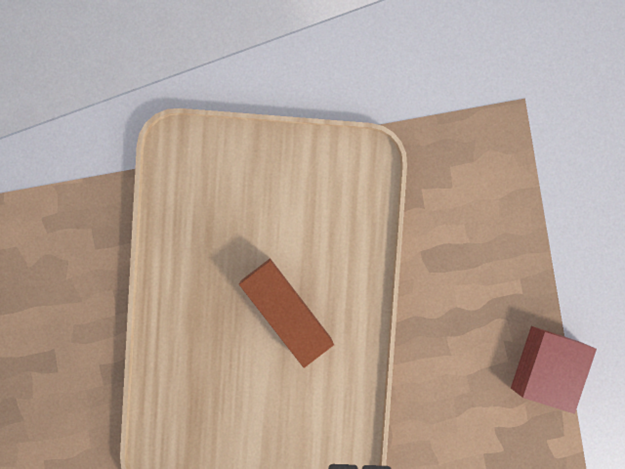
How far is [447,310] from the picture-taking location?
0.403 metres

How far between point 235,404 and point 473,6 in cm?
33.6

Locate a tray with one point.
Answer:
(208, 328)

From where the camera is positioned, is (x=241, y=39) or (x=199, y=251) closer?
(x=199, y=251)

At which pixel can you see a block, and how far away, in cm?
(286, 313), 37.0 cm

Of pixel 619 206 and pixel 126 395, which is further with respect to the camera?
pixel 619 206

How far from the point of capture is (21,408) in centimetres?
38.7

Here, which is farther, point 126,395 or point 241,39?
point 241,39

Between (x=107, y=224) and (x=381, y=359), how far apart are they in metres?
0.219

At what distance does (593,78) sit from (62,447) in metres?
0.472

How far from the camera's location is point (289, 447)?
1.302ft

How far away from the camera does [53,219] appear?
383mm

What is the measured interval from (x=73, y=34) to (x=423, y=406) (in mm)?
1113

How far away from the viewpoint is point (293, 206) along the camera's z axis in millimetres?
390

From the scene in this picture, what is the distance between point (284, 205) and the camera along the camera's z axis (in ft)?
1.279

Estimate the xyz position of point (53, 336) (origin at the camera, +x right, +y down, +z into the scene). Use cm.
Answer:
(-18.3, 7.2, 38.6)

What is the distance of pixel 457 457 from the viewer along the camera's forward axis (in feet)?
1.340

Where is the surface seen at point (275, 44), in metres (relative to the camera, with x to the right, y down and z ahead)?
(-0.026, -0.135, 0.388)

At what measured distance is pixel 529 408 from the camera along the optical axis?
41.0 centimetres
